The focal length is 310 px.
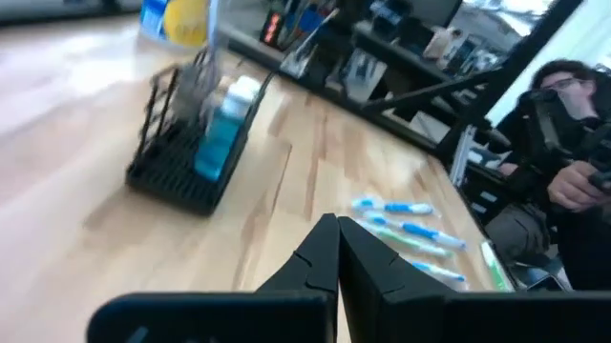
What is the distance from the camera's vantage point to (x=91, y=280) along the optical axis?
152 millimetres

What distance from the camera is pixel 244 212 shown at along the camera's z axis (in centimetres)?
23.5

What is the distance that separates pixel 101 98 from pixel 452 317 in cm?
30.3

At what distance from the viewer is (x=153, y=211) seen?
0.198 m

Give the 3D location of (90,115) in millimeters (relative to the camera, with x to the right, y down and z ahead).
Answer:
(-169, -45, 237)

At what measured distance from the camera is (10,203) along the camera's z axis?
0.530ft

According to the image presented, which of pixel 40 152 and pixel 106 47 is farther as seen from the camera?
pixel 106 47

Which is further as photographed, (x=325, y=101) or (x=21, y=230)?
(x=325, y=101)

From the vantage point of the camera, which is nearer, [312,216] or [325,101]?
[312,216]

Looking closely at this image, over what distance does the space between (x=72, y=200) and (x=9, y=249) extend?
38 millimetres

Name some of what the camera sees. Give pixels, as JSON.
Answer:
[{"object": "caddy", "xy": [196, 143]}]

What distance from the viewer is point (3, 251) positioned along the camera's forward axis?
0.145 metres

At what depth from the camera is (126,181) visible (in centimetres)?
20.1

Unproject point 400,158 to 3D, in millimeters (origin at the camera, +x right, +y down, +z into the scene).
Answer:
(138, -23, 463)

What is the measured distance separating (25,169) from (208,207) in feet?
0.349

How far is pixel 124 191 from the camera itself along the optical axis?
0.200 metres

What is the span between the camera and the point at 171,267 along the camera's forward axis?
0.176m

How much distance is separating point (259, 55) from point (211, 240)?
1.266ft
